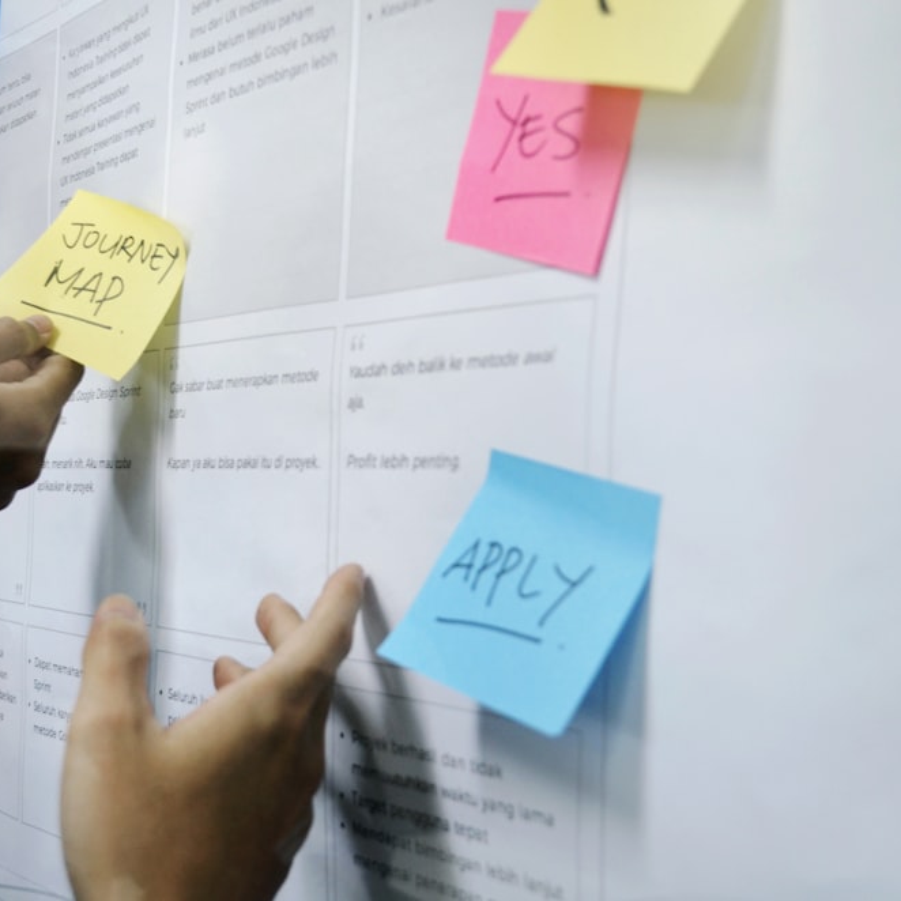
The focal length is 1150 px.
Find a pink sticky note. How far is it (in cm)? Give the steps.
Location: (541, 165)
Endpoints: (524, 15), (538, 260)
Size in pixels = √((538 - 524)² + (260 - 15)²) = 245 px
Real size ≈ 7.5 cm
Depth = focal length · real size / size in pixels = 1150 · 7.5 / 245 = 35.2 cm
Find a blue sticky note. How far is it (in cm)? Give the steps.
Location: (531, 590)
Endpoints: (460, 690), (610, 483)
Size in pixels = √((610 - 460)² + (690 - 483)²) = 256 px
Real size ≈ 7.5 cm
Depth = focal length · real size / size in pixels = 1150 · 7.5 / 256 = 33.7 cm
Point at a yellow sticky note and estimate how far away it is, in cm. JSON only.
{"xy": [95, 281], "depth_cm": 48.5}
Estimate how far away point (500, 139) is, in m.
0.360
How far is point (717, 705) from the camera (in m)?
0.312
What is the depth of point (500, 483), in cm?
35.1
